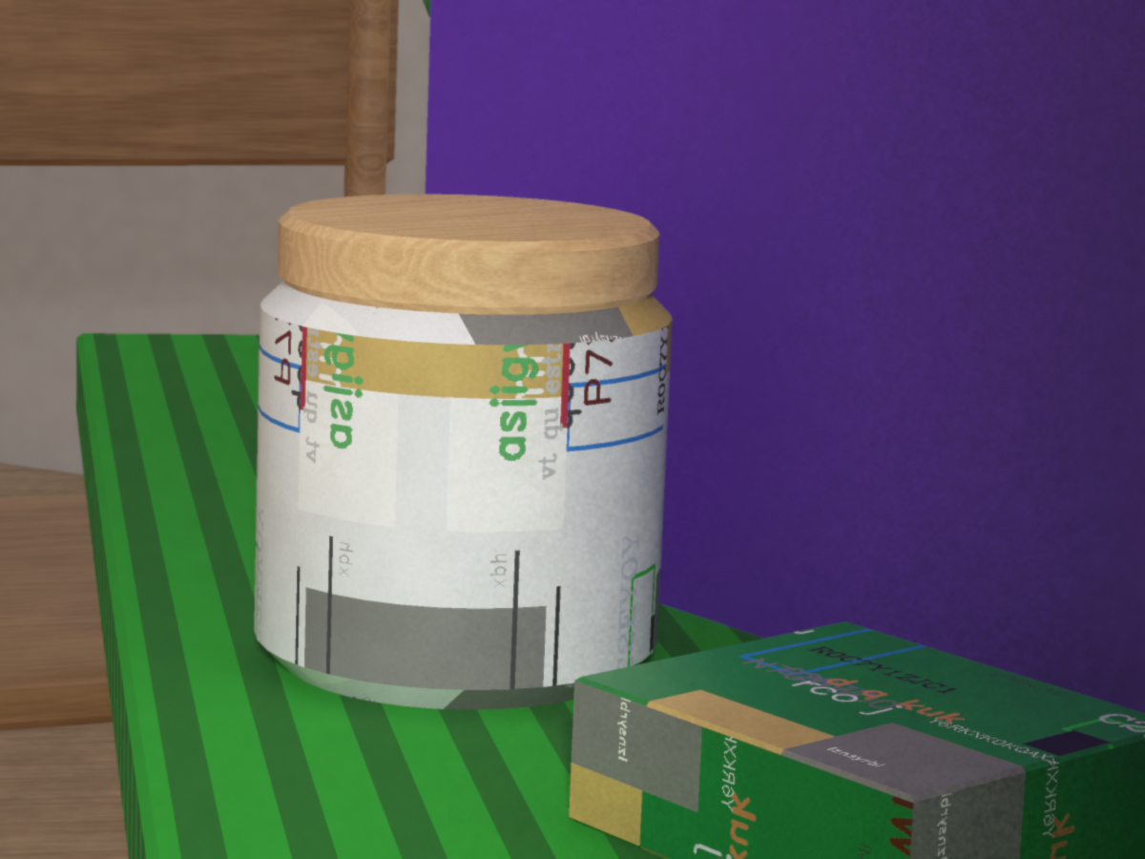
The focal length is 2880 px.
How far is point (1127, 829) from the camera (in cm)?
50.3
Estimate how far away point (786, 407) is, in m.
0.645
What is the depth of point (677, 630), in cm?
66.2
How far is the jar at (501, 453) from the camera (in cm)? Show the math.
Real size: about 8.6 cm
Opposite edges: (258, 445), (665, 459)
Size in the image = sqrt((665 - 258)^2 + (459 - 445)^2) = 407 px
Depth = focal length * real size / size in the image = 2880 * 8.6 / 407 = 60.9 cm
